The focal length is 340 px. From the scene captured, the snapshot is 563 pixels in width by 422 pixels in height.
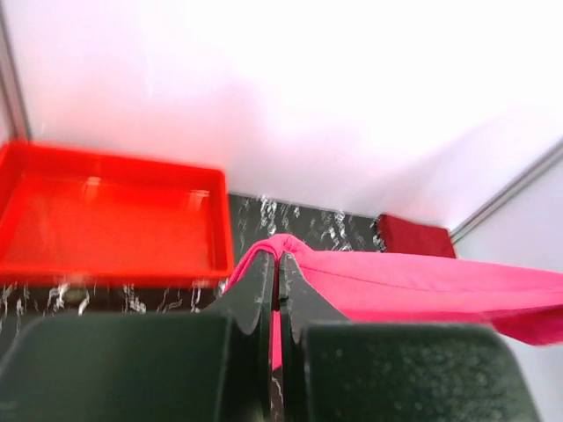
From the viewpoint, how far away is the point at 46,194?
69.7 cm

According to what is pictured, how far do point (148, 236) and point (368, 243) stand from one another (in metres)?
0.569

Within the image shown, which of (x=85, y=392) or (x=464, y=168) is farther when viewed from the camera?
(x=464, y=168)

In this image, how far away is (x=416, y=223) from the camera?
3.439 ft

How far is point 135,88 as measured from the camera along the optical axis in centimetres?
64.3

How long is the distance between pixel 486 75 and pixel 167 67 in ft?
2.065

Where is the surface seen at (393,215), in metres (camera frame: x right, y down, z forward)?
(0.333, 0.005, 1.029)

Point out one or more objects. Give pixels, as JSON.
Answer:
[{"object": "pink cloth", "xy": [413, 286]}]

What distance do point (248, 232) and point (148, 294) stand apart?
27.3 cm

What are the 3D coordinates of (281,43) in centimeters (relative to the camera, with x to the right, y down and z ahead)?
(-0.3, -30.3, 60.4)

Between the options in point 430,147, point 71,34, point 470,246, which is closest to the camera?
point 71,34

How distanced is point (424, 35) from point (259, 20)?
29.9 centimetres

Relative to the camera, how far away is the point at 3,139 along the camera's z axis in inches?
25.44

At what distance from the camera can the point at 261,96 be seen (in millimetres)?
683

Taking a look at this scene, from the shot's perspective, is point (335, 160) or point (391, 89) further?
point (335, 160)

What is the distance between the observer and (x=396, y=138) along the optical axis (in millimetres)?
799

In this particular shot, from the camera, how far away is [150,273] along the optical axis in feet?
1.970

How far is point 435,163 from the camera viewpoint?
87.6 cm
